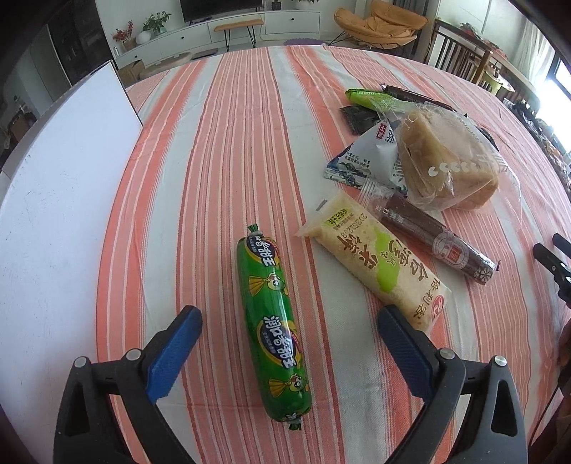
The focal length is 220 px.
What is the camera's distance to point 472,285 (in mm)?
115

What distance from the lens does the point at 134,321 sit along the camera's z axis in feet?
0.36

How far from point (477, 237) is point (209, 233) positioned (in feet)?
0.67

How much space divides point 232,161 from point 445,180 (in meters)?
0.15

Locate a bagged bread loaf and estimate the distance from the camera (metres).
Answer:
[446, 160], 0.106 metres

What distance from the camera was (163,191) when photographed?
150 millimetres

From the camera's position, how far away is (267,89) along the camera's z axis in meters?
0.20

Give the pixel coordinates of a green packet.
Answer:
[375,100]

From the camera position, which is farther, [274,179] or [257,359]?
[274,179]

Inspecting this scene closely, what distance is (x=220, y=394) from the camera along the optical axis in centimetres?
9.7

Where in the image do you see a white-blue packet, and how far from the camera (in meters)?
(364, 157), 0.127 meters

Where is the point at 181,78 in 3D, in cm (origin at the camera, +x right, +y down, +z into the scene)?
(-16.9, -26.6, 24.3)

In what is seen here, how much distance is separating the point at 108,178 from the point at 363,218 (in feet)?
0.67

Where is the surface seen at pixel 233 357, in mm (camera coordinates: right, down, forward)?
(-29, 60, 106)

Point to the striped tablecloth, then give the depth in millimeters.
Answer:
(221, 150), 164 millimeters

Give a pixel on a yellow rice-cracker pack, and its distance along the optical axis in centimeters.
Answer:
[378,264], 10.7 centimeters

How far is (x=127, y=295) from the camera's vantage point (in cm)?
11.8

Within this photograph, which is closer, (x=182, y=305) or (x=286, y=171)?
(x=182, y=305)

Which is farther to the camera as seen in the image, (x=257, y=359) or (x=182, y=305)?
(x=182, y=305)

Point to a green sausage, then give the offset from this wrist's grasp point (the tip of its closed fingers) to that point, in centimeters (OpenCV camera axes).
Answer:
(273, 332), offset (-0.6, 0.2, -4.2)

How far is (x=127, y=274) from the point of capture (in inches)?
4.87

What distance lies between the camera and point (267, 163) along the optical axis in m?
0.16

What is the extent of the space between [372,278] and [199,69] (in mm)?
387
